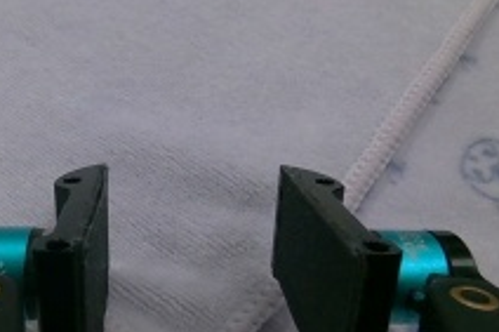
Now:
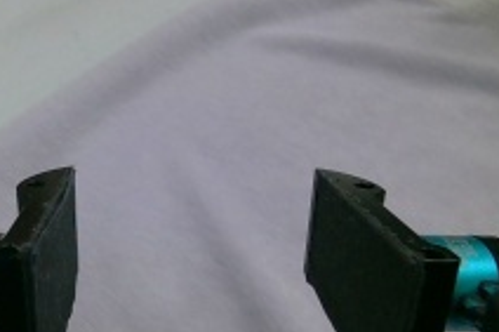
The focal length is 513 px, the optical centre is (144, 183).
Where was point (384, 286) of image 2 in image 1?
on the gripper
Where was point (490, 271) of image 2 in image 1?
on the gripper
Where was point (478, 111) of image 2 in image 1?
out of view
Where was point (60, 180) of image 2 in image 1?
on the gripper
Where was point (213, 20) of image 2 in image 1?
out of view
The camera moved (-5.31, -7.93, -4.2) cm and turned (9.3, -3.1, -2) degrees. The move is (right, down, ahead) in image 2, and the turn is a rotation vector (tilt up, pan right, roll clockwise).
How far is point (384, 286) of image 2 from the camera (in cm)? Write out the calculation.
Match in image 1: it moves with the camera, so can't triangulate
Depth: about 7.8 cm
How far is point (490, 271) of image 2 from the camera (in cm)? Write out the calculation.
Match in image 1: it moves with the camera, so can't triangulate
Depth: about 7.7 cm
